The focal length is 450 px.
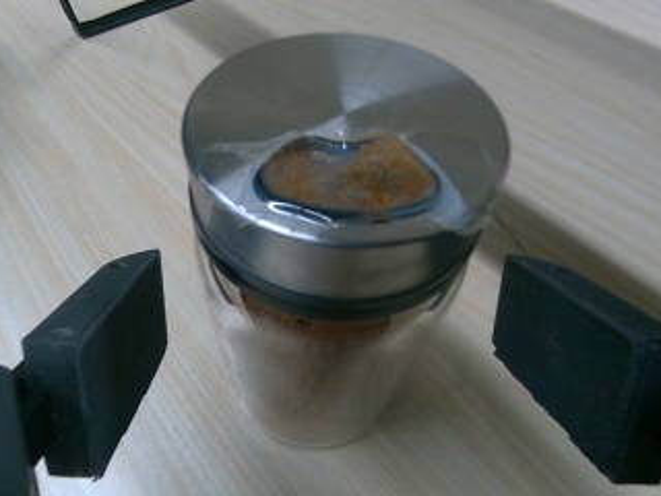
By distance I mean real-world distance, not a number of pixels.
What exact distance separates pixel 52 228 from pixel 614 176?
0.288 meters

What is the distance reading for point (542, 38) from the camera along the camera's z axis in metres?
0.344

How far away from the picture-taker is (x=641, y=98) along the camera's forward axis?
30.3 centimetres

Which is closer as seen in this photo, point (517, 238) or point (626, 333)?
point (626, 333)

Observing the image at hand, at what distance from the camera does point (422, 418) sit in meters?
0.163

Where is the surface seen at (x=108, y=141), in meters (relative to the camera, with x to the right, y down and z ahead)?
(-0.124, -0.059, 0.240)

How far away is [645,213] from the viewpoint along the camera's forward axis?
0.238 meters

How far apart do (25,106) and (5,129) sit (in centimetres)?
2.2

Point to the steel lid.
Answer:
[345, 156]

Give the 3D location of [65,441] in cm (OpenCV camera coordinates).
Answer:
(-4.0, 2.9, 6.3)

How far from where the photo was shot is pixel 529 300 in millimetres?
93

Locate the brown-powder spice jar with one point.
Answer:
[335, 257]

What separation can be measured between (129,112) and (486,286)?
21.8cm

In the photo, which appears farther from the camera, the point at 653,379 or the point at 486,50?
the point at 486,50

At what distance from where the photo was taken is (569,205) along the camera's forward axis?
0.778 feet

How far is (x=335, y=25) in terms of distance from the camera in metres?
0.335

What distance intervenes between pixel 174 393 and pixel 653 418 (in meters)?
0.139

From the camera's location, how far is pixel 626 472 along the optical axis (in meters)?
0.074

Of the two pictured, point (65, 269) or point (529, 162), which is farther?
point (529, 162)
